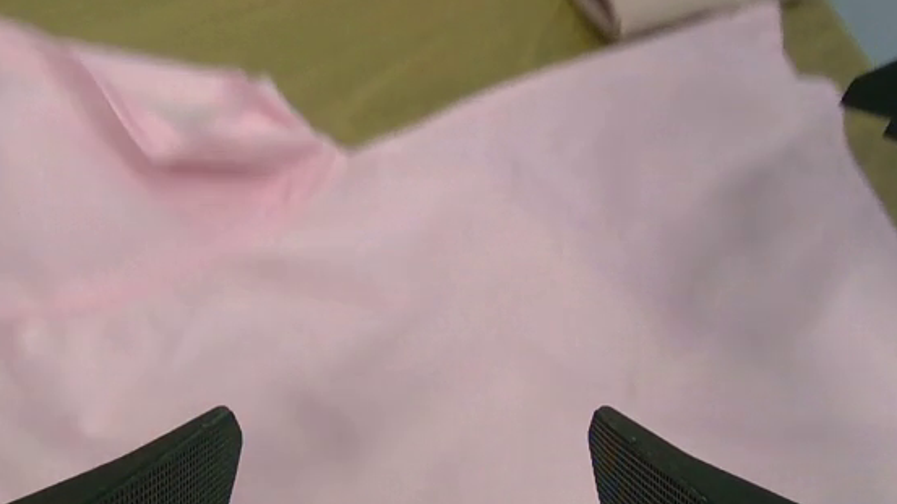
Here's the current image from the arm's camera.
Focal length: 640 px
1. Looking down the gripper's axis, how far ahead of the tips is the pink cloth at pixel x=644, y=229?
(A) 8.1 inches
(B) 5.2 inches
A
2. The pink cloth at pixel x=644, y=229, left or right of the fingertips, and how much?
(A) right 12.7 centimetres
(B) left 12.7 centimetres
A
